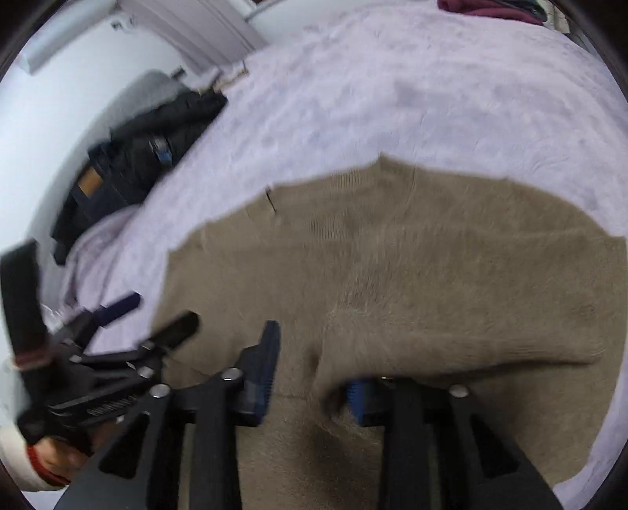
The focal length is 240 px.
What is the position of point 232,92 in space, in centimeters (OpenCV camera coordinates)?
(-29.3, -66.7, 70.8)

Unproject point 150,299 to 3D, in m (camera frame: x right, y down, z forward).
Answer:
(-0.286, 0.057, 0.366)

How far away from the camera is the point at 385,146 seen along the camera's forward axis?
0.21 metres

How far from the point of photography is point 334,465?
122 mm

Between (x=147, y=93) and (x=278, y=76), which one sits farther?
(x=147, y=93)

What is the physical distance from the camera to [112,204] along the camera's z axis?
0.60 m

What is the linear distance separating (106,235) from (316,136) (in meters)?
0.79

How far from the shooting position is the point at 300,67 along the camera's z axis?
45.8 centimetres

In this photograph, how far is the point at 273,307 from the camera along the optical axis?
0.20 metres

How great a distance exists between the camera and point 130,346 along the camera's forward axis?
1.153 ft

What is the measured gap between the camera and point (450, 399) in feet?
0.19

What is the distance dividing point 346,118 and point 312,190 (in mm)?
120

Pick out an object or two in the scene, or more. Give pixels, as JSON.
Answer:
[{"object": "sweater", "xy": [392, 267]}, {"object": "sleeve", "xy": [451, 337]}]

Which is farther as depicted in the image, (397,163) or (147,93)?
(147,93)

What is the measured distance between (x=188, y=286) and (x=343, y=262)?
210 millimetres

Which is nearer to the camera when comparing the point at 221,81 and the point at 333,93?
the point at 333,93

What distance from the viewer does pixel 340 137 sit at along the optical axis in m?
0.26

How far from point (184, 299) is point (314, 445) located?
0.773 ft
